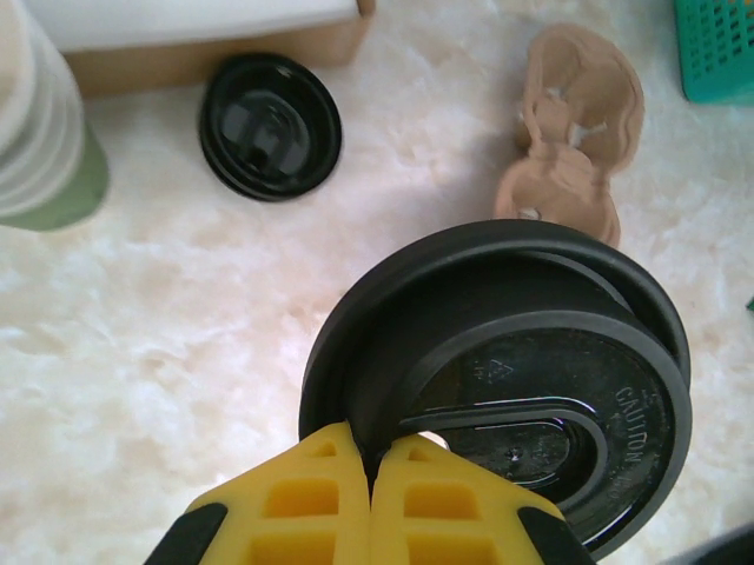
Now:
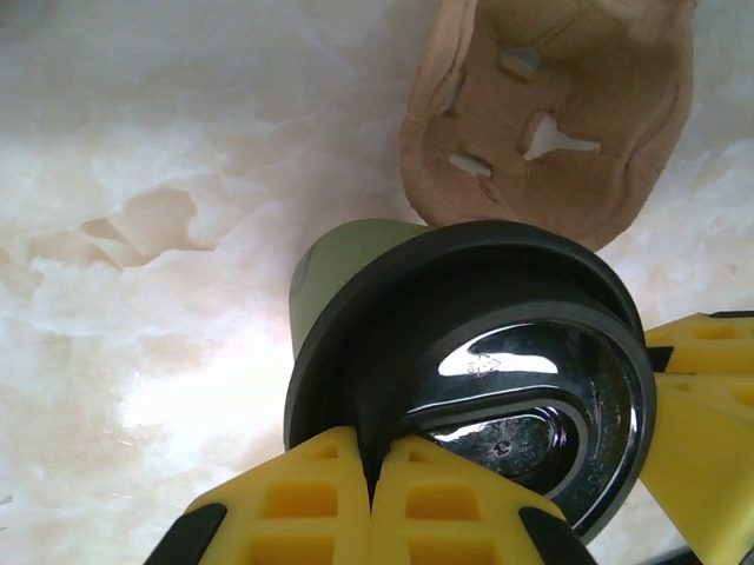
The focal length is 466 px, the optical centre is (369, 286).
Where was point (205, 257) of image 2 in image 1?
hidden
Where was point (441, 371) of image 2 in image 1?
moved
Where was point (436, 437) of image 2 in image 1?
moved
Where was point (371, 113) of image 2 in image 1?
hidden
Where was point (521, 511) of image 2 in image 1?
on the gripper
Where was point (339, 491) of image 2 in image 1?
on the gripper
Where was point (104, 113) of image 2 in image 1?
[351, 239]
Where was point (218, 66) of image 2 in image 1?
[400, 215]
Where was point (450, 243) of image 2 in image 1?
moved
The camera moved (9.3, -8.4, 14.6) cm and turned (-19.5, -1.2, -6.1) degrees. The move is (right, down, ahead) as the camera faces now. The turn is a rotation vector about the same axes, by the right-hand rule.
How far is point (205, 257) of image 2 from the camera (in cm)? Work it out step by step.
Match in image 1: hidden, so can't triangulate
Estimated depth ≈ 17.8 cm
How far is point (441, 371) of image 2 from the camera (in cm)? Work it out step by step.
Match in image 1: it moved, so can't triangulate
Estimated depth ≈ 8.4 cm
